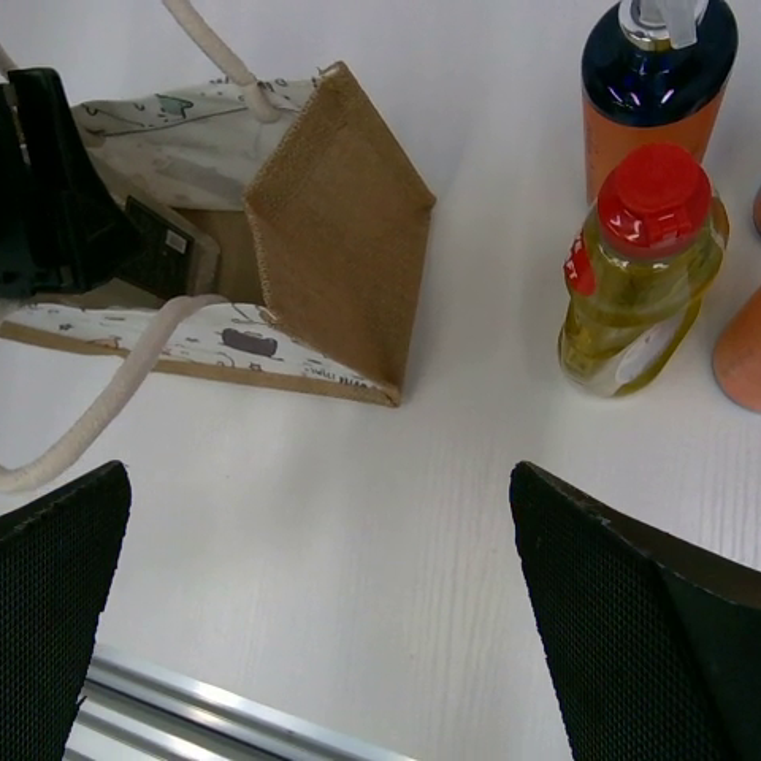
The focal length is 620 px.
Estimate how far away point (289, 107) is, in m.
0.28
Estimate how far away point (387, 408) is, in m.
0.40
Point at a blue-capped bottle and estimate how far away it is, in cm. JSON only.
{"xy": [658, 56], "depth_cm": 22.4}
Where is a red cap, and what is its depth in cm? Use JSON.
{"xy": [655, 197], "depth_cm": 16.6}
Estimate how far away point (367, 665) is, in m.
0.39
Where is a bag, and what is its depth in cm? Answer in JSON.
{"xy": [286, 175], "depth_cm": 27.8}
